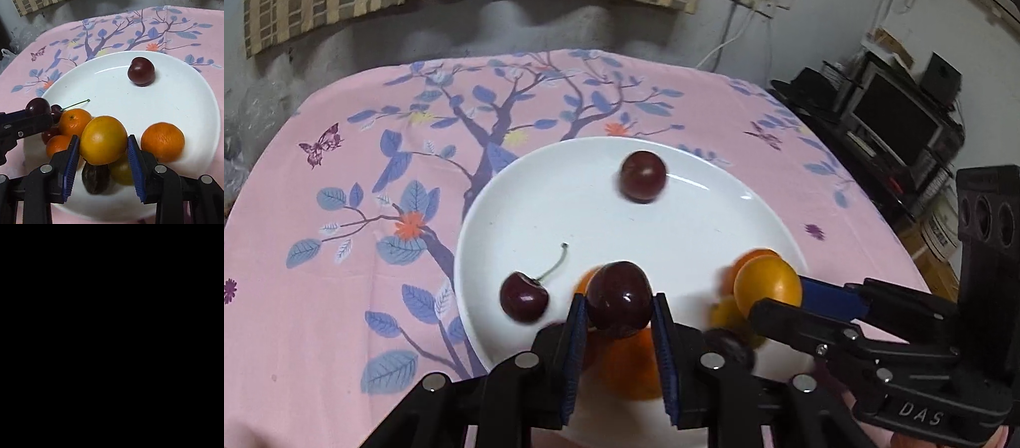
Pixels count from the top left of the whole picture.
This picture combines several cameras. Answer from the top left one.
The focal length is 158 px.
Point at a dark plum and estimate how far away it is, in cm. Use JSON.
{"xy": [140, 72], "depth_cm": 21.6}
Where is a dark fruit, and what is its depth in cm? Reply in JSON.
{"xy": [96, 178], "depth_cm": 12.6}
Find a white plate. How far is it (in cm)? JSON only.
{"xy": [192, 104], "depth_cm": 17.3}
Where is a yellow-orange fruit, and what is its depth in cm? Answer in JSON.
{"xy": [104, 139], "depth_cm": 10.7}
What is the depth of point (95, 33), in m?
0.407
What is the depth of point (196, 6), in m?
0.647
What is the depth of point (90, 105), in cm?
23.9
